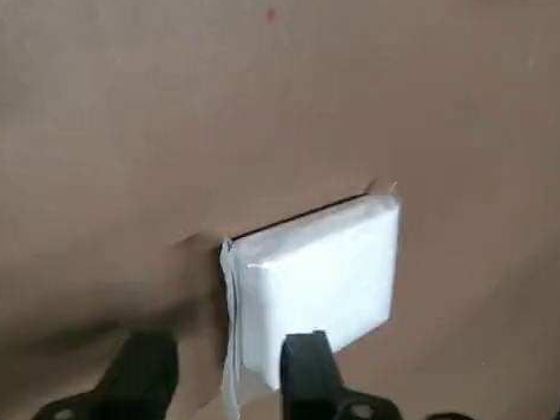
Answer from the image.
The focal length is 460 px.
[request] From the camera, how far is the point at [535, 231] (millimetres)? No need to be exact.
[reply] 447
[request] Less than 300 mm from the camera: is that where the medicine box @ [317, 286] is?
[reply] Yep.
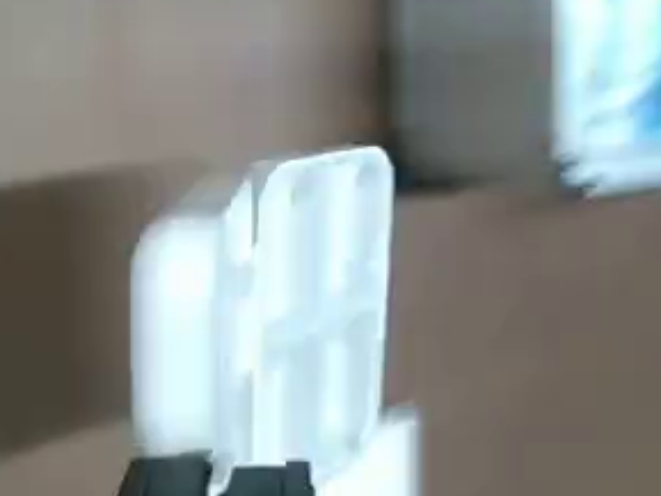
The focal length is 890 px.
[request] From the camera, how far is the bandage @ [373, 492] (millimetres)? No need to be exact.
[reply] 470
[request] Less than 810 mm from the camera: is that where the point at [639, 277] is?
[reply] Yep.
